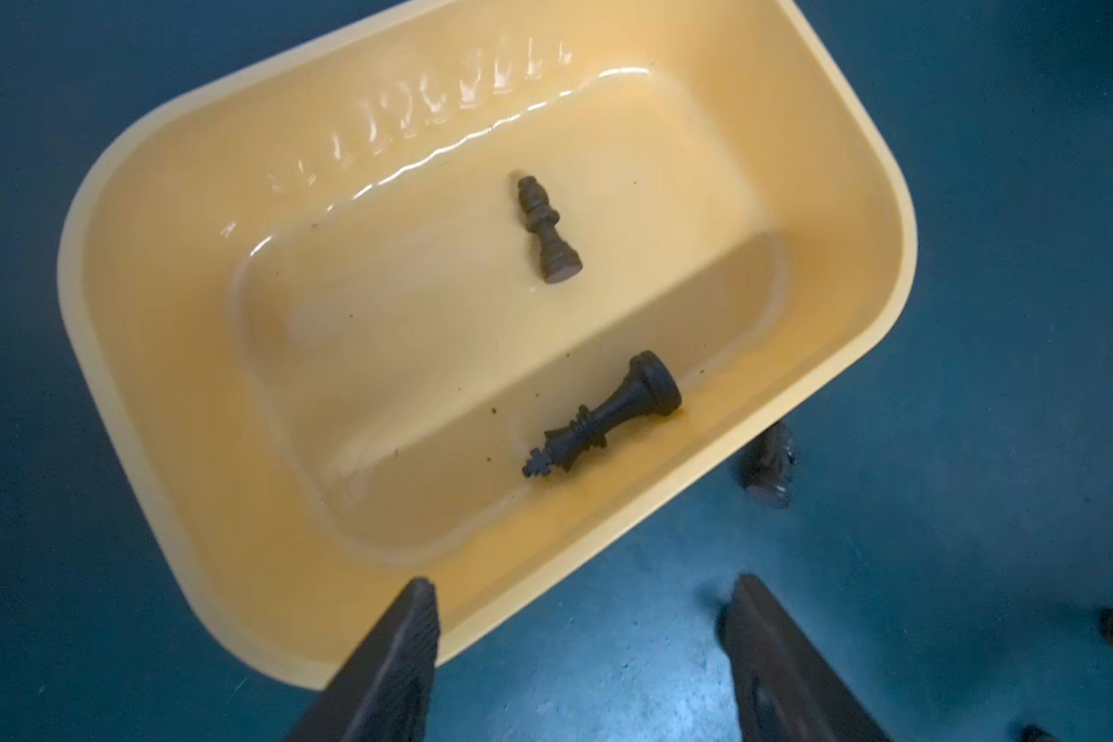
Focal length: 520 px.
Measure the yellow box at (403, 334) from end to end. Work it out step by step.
True size ≈ 23.5 cm
Edges: (125, 468), (865, 113)
Apparent size = √((865 - 125)² + (468 - 113)²) = 821 px
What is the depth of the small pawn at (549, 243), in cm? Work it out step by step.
True size ≈ 4.4 cm
Edges: (520, 179), (566, 279)
Apparent size = √((566 - 520)² + (279 - 179)²) = 110 px
Distance from the camera = focal length × true size / apparent size = 520 × 4.4 / 110 = 20.8 cm
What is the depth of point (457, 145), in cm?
21.9
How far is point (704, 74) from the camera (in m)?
0.23
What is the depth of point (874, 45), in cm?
26.4
